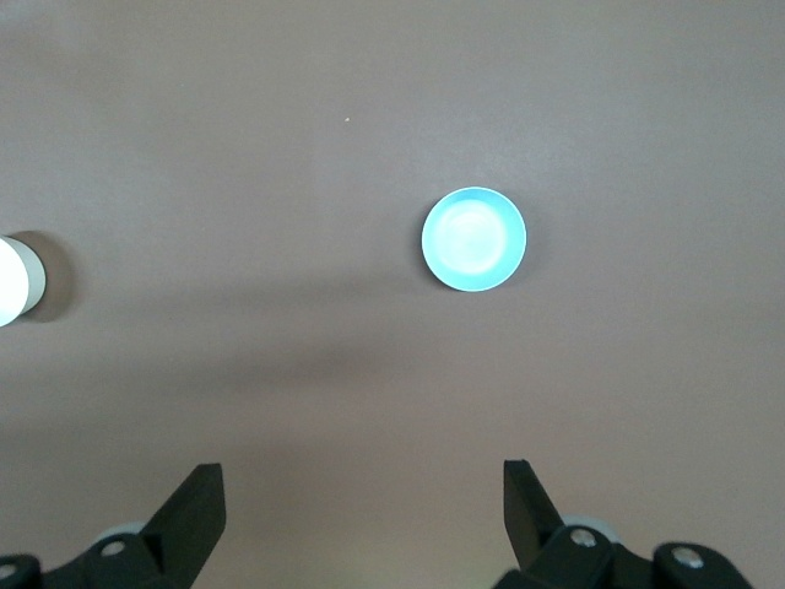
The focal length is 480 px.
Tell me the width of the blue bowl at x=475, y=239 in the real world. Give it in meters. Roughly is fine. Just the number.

0.12

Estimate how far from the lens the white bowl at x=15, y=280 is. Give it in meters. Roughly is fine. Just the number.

0.55

